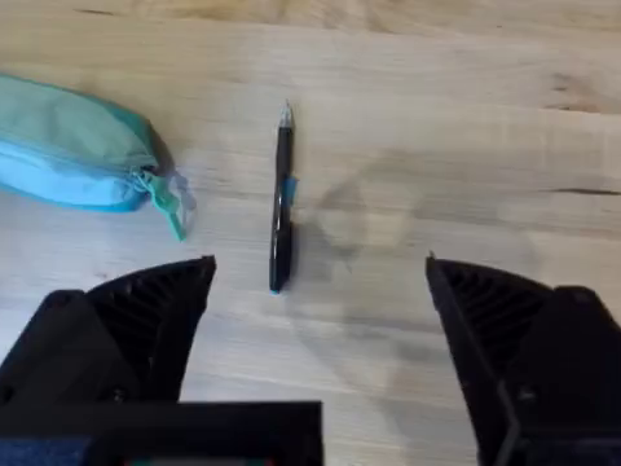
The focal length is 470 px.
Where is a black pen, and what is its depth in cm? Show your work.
Location: (282, 227)
Edge pixels: (280, 290), (283, 109)
Apparent size = √((283 − 280)² + (290 − 109)²) = 181 px
Physical size ≈ 14.2 cm
Distance from the camera = focal length × physical size ÷ apparent size = 470 × 14.2 ÷ 181 = 36.9 cm
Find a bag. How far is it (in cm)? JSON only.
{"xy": [32, 136], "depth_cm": 29.7}
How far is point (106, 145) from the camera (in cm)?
31.9
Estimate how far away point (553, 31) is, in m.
0.35
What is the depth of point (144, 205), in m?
0.38
